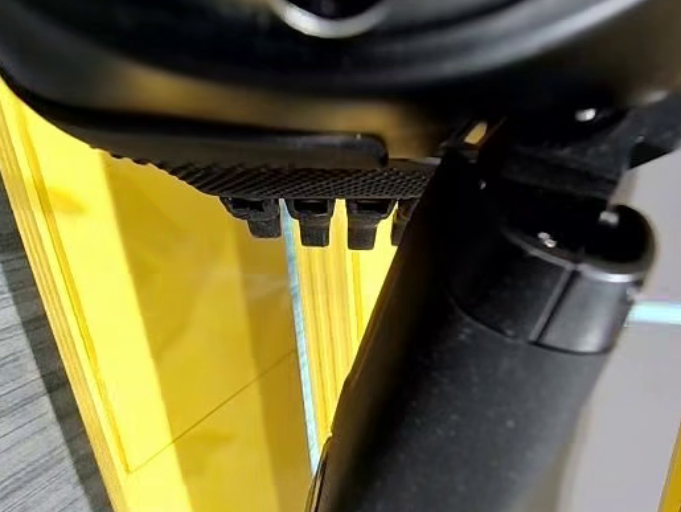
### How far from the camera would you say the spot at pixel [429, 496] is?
about 6.3 cm

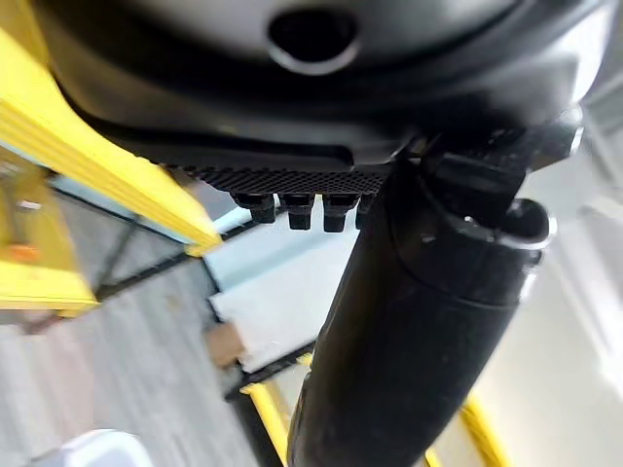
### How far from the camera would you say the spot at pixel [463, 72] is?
about 4.3 cm

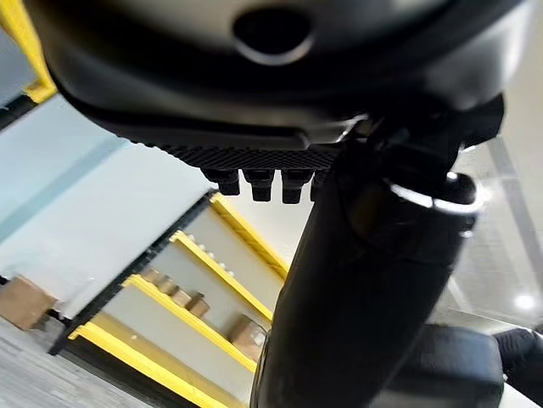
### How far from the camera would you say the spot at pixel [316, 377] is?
about 6.9 cm

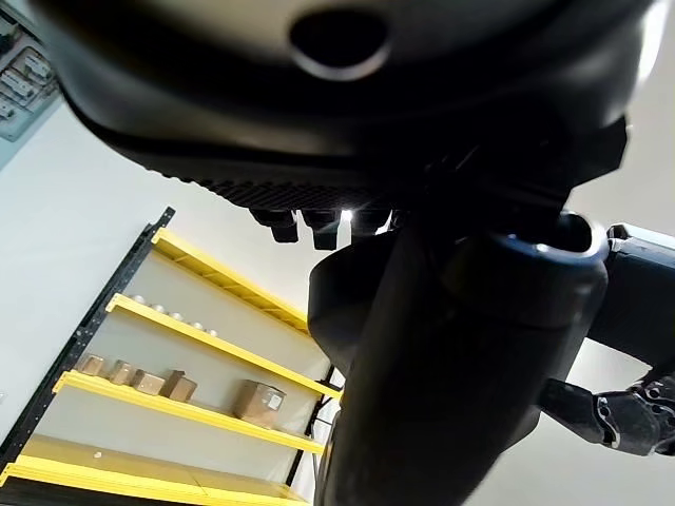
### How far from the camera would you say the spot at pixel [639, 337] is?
about 16.8 cm

